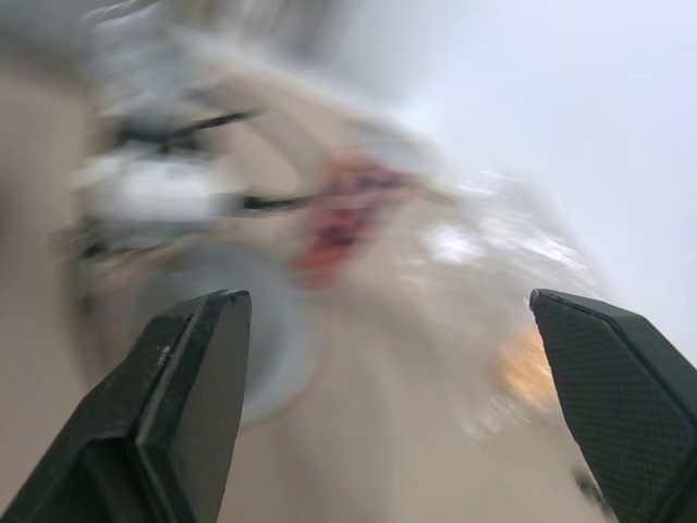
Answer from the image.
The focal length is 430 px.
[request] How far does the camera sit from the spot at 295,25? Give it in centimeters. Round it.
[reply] 85 cm
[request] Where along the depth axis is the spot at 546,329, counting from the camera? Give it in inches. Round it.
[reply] 4 in
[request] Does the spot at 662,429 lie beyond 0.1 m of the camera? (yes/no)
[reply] no
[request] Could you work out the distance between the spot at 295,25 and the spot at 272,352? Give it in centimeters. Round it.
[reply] 77 cm
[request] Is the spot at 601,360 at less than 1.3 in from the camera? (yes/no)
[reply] no
